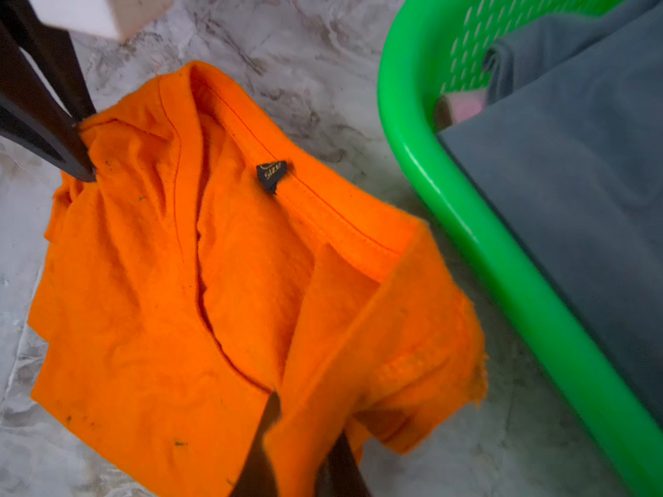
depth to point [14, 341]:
0.197 m
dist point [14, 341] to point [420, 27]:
0.339 m
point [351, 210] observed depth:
0.112 m
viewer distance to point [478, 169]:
0.124 m
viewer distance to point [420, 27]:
0.122 m
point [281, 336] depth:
0.109 m
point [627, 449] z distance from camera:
0.095 m
